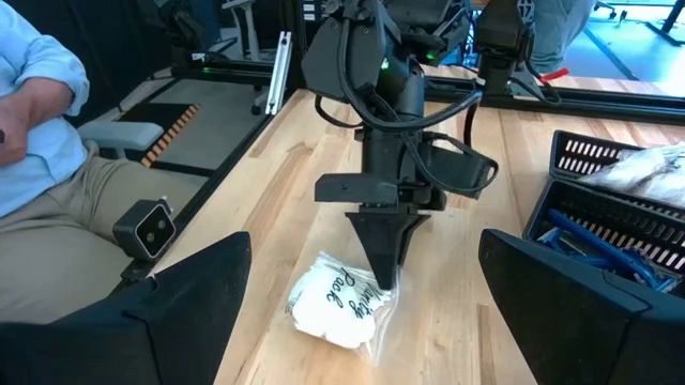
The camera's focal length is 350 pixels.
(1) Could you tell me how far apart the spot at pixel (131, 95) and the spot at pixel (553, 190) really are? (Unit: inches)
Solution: roughly 120.8 in
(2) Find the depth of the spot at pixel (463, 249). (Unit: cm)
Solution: roughly 37.1 cm
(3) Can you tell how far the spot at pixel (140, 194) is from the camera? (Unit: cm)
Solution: roughly 74.2 cm
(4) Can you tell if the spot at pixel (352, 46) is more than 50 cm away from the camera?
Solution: no
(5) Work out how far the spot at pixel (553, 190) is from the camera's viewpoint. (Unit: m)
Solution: roughly 0.371 m
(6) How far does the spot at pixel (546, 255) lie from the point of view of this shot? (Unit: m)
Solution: roughly 0.084 m
